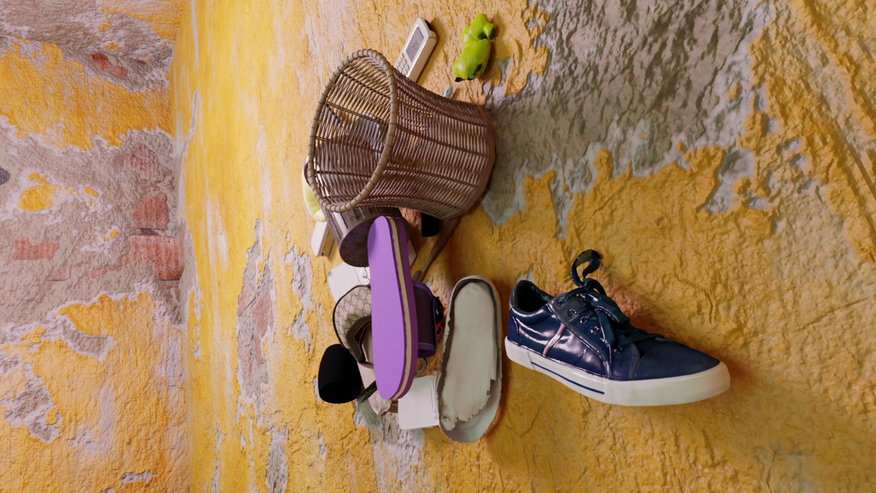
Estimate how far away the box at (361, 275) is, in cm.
115.1
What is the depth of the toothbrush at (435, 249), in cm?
103.2
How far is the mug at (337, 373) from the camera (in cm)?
126.8
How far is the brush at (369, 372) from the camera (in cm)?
115.1
